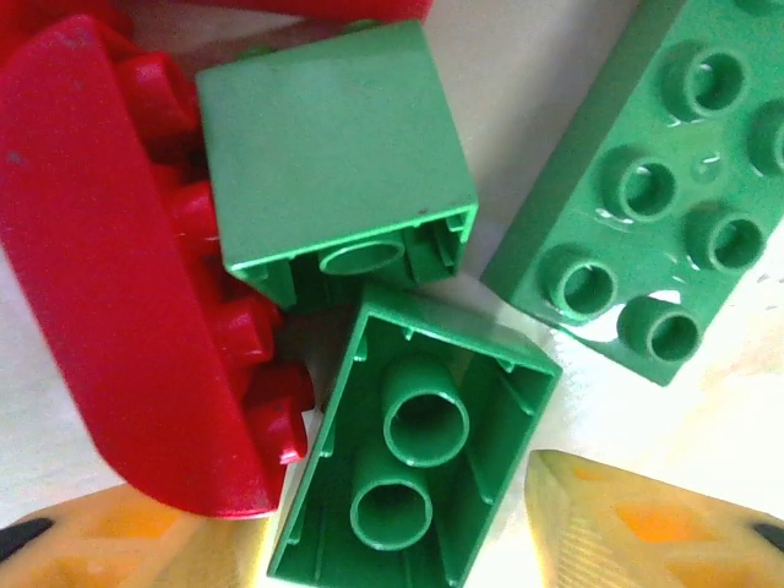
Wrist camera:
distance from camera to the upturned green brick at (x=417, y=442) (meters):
0.08
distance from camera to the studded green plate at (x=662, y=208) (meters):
0.07
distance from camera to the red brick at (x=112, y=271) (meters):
0.06
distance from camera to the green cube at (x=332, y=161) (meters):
0.06
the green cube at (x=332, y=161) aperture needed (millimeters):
31
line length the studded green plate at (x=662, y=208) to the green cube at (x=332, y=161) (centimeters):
5
